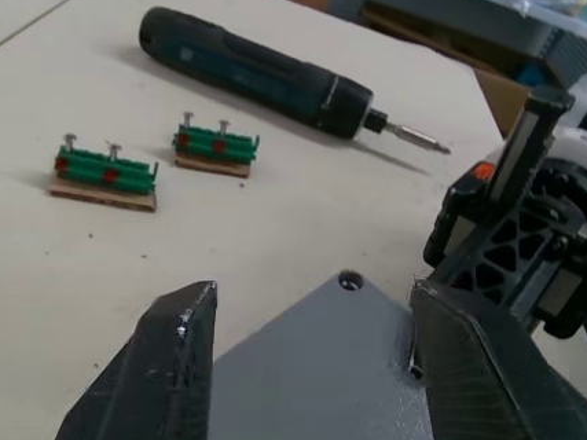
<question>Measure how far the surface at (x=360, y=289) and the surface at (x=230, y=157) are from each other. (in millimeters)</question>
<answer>168 millimeters</answer>
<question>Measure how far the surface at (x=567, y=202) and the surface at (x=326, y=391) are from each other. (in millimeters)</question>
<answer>117 millimeters</answer>
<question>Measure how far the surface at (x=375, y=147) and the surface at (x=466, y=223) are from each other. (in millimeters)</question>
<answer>214 millimeters</answer>
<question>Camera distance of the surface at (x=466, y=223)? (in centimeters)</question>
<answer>20.5 centimeters</answer>
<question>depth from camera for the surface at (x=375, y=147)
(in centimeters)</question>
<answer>41.1 centimeters</answer>
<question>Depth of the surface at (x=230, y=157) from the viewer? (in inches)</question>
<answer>12.4 inches</answer>
